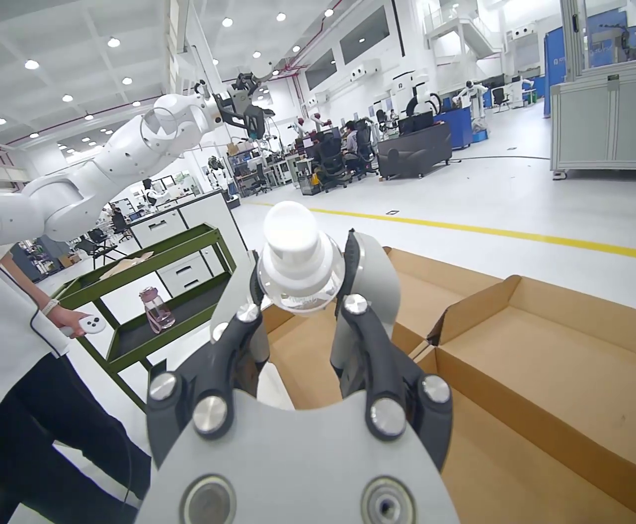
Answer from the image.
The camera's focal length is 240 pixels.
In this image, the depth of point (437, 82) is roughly 433 cm.
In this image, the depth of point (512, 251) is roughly 136 cm.
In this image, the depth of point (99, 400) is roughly 143 cm.
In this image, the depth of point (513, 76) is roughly 404 cm.
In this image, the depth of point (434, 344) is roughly 34 cm.
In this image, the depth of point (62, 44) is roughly 334 cm.
